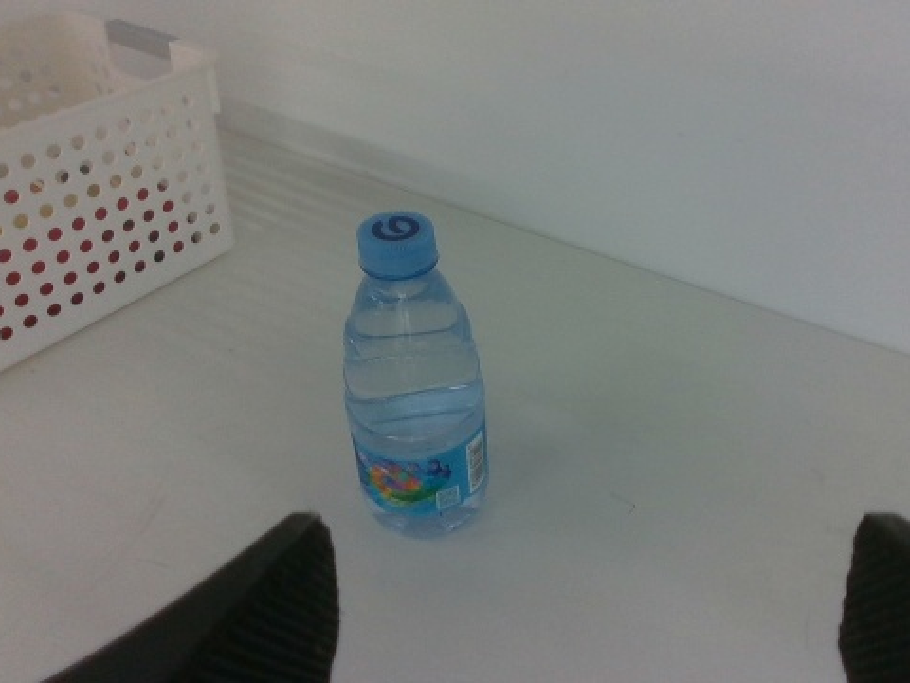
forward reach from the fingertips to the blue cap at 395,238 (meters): 0.235
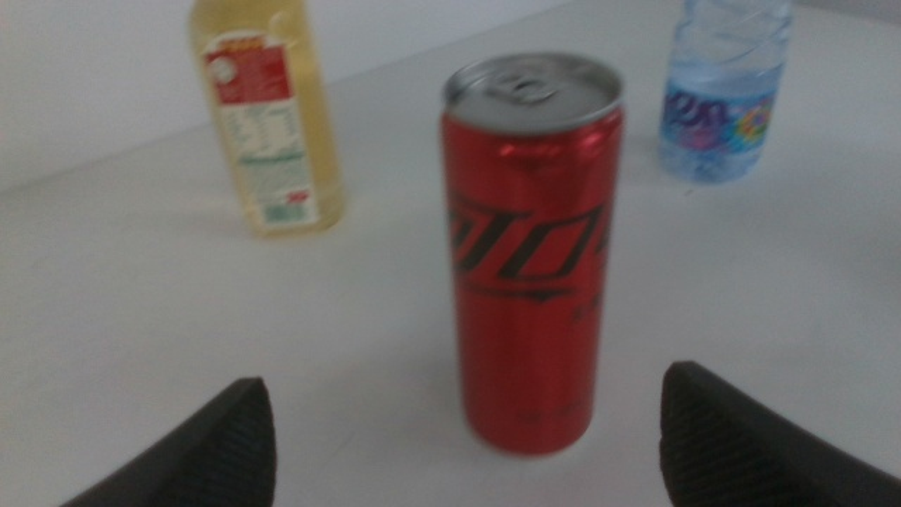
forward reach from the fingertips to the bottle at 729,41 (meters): 0.276
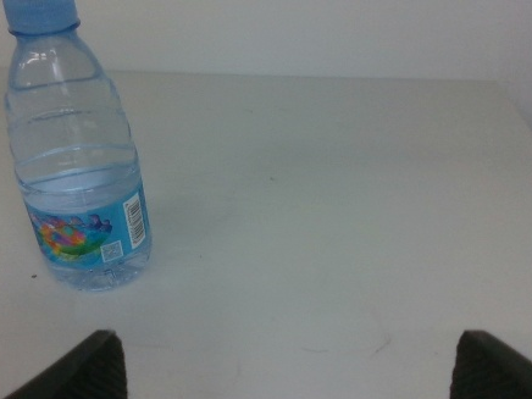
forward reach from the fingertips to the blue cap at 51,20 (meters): 0.162
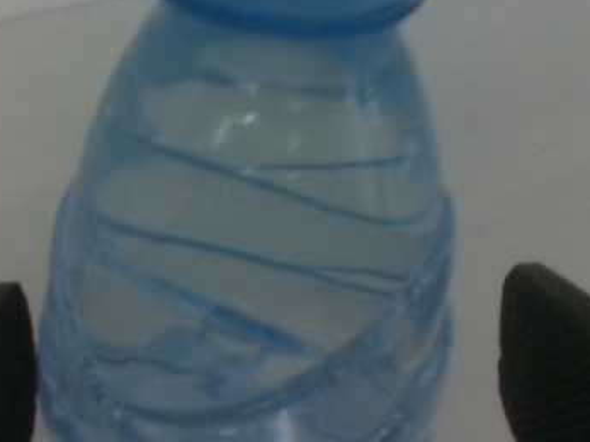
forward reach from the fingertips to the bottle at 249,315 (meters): 0.101
